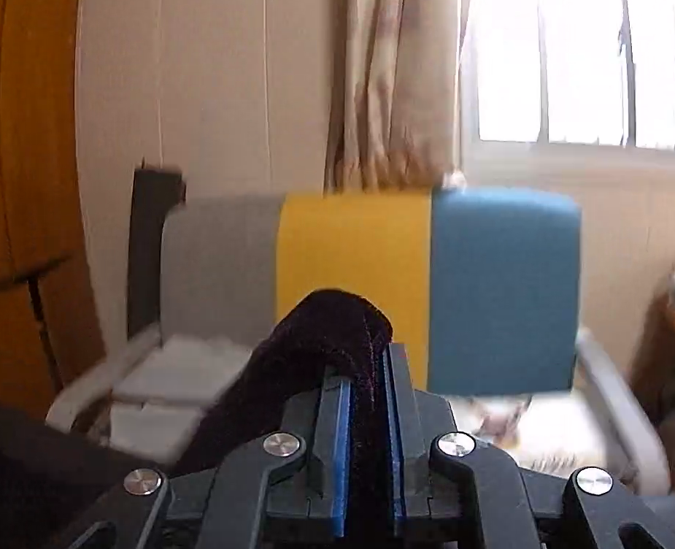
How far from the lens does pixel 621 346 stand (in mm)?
1280

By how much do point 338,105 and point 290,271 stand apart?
48.7 cm

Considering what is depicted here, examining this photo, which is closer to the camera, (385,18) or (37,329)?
(385,18)

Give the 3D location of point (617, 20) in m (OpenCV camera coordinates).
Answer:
(0.858, -0.764, 1.025)

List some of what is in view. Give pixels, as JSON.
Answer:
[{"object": "garment", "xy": [335, 324]}]

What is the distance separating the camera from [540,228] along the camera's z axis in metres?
1.02

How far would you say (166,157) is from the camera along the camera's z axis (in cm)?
137.8

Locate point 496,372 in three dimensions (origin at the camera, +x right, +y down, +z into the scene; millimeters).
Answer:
(385, 245, 1040)

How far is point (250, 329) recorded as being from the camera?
116.1 centimetres

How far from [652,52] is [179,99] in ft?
5.04

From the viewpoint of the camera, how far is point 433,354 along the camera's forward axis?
1.06 metres

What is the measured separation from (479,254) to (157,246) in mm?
914

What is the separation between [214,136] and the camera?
52.16 inches

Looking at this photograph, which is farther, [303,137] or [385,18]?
[303,137]

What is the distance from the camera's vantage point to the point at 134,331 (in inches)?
52.44

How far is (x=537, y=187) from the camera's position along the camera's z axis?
3.963 ft

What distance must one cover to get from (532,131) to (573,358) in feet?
2.18
